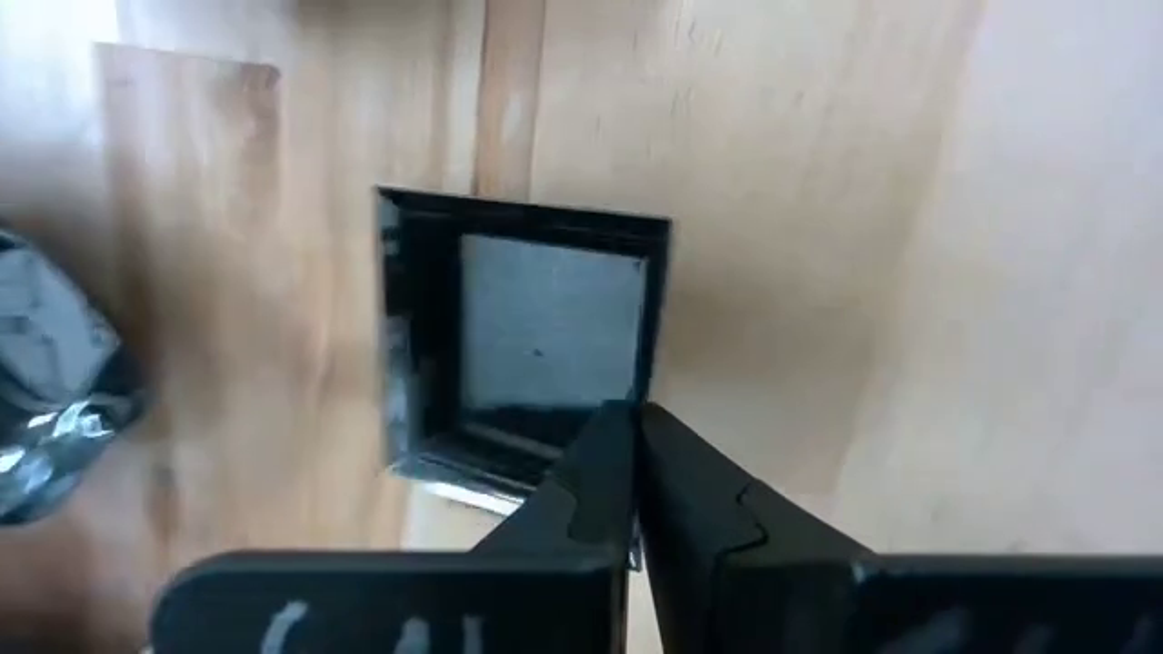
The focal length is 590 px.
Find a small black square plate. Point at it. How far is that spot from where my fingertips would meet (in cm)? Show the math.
Where the fingertips would meet: pixel (640, 434), depth ≈ 11.0 cm
Small black square plate: pixel (522, 282), depth ≈ 13.1 cm
Ahead = object depth − fingertip depth = 13.1 − 11.0 = 2.1 cm
Right of the fingertips ≈ -2.4 cm
Down from the fingertips ≈ -3.0 cm
Distance = √(ahead² + right² + down²) = √(2.1² + (-2.4)² + (-3.0)²) = 4.4 cm
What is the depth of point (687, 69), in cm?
11.5
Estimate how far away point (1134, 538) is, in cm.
12.9
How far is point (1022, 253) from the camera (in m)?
0.12
